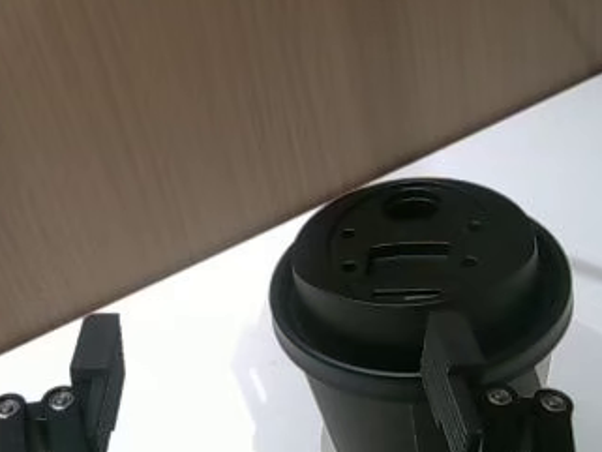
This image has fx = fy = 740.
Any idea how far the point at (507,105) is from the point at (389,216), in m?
0.279 m

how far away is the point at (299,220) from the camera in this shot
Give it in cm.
43.7 cm

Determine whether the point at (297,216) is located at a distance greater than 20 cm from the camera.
yes

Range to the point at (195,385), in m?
0.340 m

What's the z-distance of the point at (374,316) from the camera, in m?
0.199 m

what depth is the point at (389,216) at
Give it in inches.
9.5 in

